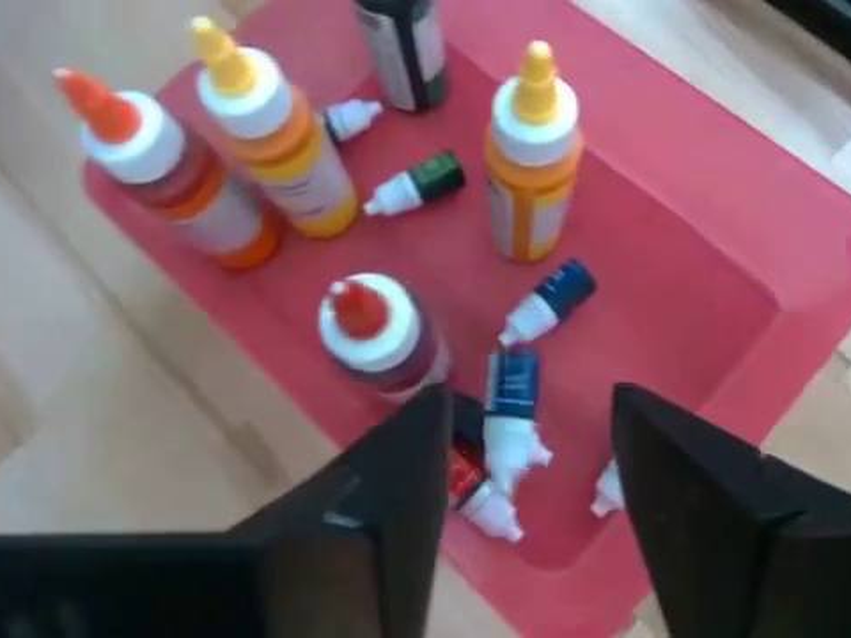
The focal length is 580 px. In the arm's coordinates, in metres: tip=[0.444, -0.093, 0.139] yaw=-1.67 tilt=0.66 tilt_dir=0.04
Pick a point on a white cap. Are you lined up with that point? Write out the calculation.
White cap: at (488, 511)
Spot straight below the gripper: (548, 459)
Offset right in the image ≈ -0.024 m
Offset up in the image ≈ -0.020 m
Image right, in the arm's axes = (cos(yaw), sin(yaw)) = (cos(-1.67), sin(-1.67)) = (-0.099, -0.995)
Image up, in the arm's axes = (-sin(yaw), cos(yaw)) = (0.995, -0.099)
Move = offset right × image right + offset up × image up = -0.024 × (-0.099, -0.995) + (-0.020) × (0.995, -0.099) = (-0.018, 0.026) m
Target = tip + move = (0.444, -0.093) + (-0.018, 0.026) = (0.426, -0.067) m
Distance to move = √((-0.018)² + 0.026²) = 0.032 m
Lined up (within 0.02 m)? 0.032 ≥ 0.02, so no
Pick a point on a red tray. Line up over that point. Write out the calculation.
Red tray: at (736, 256)
Spot straight below the gripper: (548, 459)
Offset right in the image ≈ 0.088 m
Offset up in the image ≈ 0.091 m
Image right, in the arm's axes = (cos(yaw), sin(yaw)) = (cos(-1.67), sin(-1.67)) = (-0.099, -0.995)
Image up, in the arm's axes = (-sin(yaw), cos(yaw)) = (0.995, -0.099)
Move = offset right × image right + offset up × image up = 0.088 × (-0.099, -0.995) + 0.091 × (0.995, -0.099) = (0.082, -0.097) m
Target = tip + move = (0.444, -0.093) + (0.082, -0.097) = (0.526, -0.190) m
Distance to move = √(0.082² + (-0.097)²) = 0.127 m
Already lined up (within 0.02 m)? 0.127 ≥ 0.02, so no
